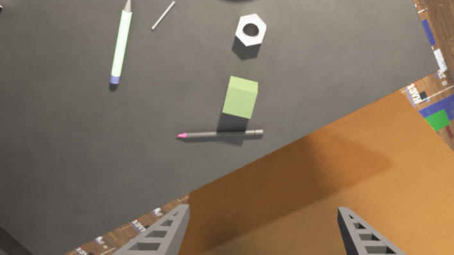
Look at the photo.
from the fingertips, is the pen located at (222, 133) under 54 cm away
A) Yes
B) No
A) Yes
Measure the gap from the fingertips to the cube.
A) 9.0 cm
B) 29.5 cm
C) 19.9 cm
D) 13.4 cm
B) 29.5 cm
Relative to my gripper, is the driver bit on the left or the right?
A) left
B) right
A) left
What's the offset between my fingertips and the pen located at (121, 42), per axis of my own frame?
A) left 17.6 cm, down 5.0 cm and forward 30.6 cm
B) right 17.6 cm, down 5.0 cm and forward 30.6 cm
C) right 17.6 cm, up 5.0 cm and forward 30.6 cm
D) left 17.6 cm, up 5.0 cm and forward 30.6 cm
D) left 17.6 cm, up 5.0 cm and forward 30.6 cm
